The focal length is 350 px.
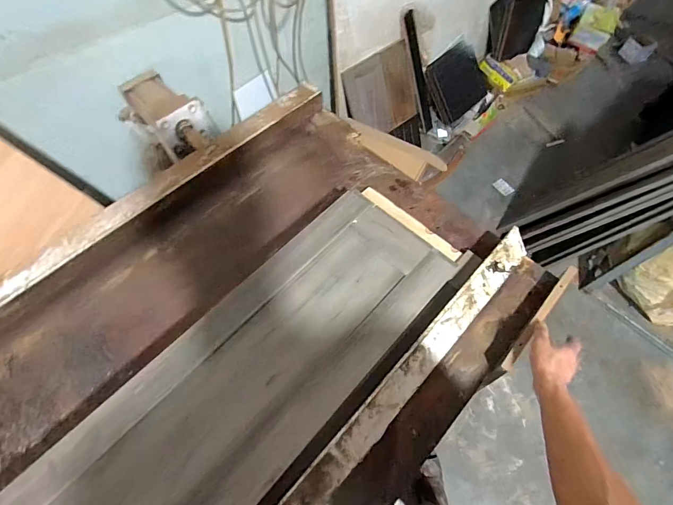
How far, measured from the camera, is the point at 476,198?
197.6 centimetres

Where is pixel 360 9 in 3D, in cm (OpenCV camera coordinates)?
(9.2, -92.6, 132.5)

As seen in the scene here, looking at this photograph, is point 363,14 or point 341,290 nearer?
point 341,290

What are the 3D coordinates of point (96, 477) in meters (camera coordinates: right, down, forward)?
(-0.350, 0.329, 0.510)

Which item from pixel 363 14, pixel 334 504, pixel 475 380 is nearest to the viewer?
pixel 334 504

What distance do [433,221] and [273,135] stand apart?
1.553 ft

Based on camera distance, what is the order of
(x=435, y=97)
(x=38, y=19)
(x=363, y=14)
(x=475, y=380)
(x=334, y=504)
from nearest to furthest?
(x=334, y=504)
(x=475, y=380)
(x=38, y=19)
(x=363, y=14)
(x=435, y=97)

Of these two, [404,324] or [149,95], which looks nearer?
[404,324]

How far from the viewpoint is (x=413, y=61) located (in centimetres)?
168.0

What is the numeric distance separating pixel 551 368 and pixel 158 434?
0.62 meters

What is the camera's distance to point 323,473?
1.886ft

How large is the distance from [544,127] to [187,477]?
2679 millimetres

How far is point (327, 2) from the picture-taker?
1.27 meters

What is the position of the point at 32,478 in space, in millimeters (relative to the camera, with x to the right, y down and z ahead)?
(-452, 336, 518)

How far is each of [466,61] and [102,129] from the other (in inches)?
75.69

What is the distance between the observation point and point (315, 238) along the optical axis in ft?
2.27

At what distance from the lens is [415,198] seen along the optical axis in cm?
86.3

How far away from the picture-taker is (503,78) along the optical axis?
2.24 metres

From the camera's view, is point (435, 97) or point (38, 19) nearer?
point (38, 19)

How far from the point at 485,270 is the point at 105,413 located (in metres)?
0.74

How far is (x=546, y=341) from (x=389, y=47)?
142.3cm

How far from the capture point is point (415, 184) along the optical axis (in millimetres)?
890

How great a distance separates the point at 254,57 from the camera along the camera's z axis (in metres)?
1.22
